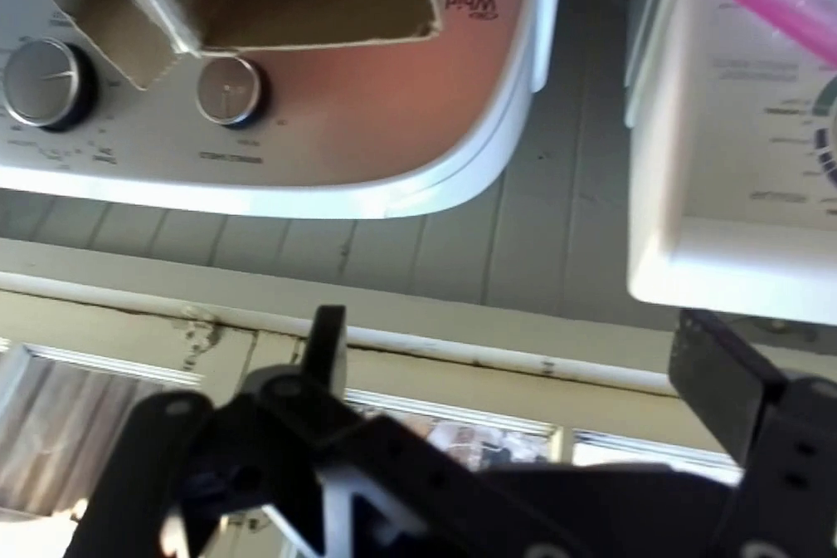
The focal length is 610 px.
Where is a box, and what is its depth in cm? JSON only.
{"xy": [157, 11], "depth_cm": 25.1}
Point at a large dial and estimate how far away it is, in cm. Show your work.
Position in the image: (50, 77)
Edge pixels: (3, 85), (95, 85)
Apparent span = 95 − 3 = 92 px
True span ≈ 7.0 cm
Depth = focal length × true span ÷ apparent span = 610 × 7.0 ÷ 92 = 46.4 cm
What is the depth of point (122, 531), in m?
0.080
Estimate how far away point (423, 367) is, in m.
0.653
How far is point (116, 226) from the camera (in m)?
0.769
